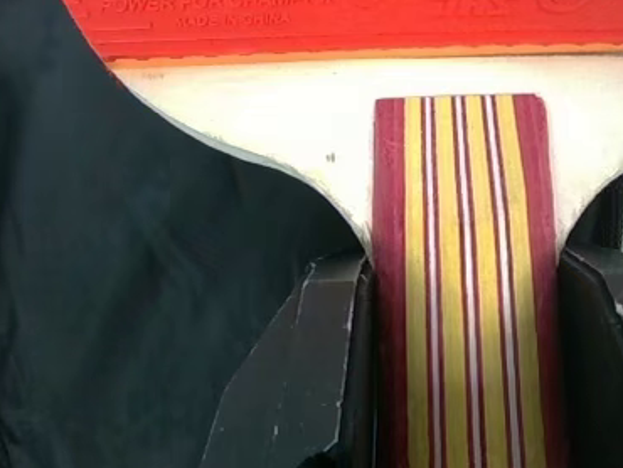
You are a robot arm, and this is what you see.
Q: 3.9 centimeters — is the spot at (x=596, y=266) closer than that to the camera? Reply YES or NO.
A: NO.
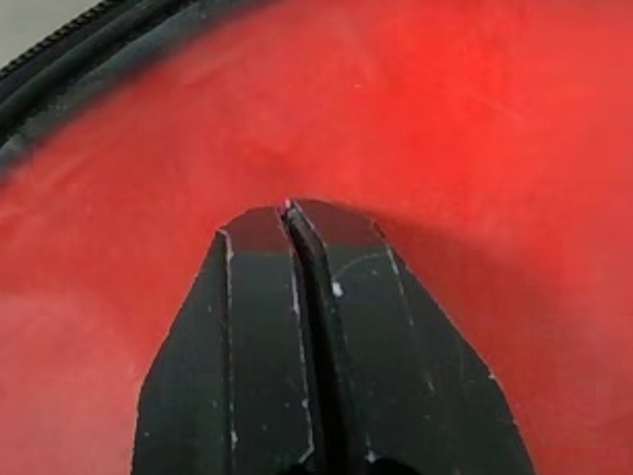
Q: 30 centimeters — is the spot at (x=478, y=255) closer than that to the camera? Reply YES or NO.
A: YES.
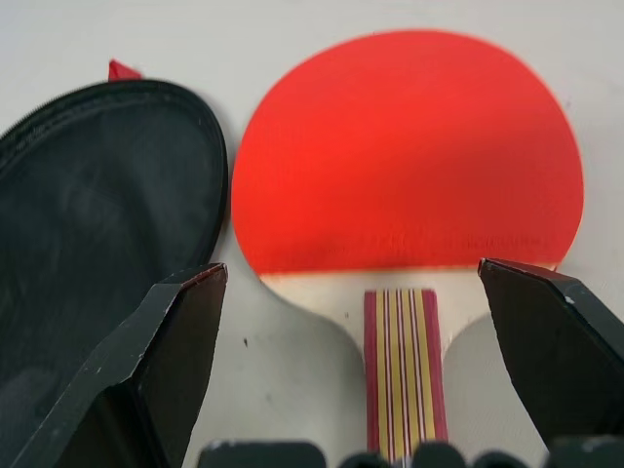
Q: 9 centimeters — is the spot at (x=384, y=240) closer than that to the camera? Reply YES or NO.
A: NO.
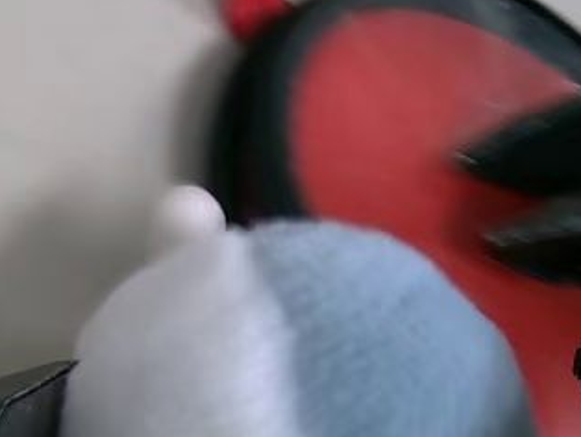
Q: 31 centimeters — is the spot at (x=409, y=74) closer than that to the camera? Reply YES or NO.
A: YES.
